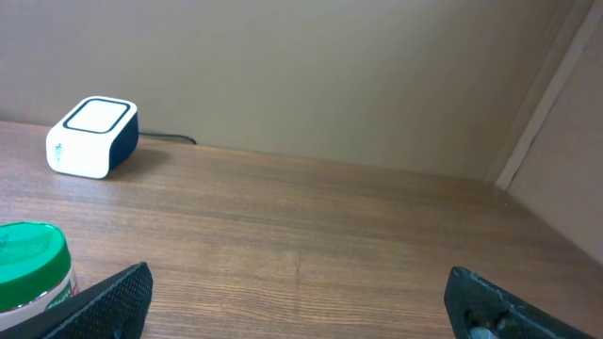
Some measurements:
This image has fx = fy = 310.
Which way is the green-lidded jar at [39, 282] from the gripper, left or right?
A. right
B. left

B

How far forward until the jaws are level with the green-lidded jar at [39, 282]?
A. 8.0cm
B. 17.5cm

A

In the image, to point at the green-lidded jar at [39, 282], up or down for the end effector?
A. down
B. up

A

